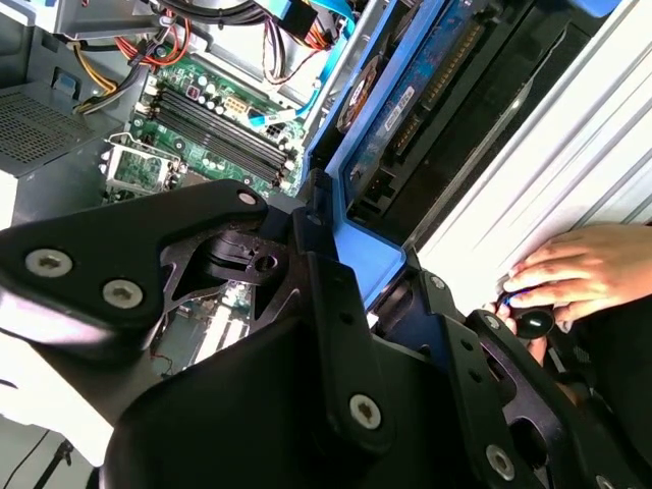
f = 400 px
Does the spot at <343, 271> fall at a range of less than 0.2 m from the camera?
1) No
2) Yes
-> 2
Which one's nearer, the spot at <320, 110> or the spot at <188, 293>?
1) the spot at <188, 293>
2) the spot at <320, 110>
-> 1
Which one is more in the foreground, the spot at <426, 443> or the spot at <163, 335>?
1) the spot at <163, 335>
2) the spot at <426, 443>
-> 2
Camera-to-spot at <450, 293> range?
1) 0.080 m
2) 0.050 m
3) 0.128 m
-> 3
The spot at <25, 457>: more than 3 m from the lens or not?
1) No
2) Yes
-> 1
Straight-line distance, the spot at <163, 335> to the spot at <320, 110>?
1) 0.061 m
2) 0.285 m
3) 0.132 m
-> 2
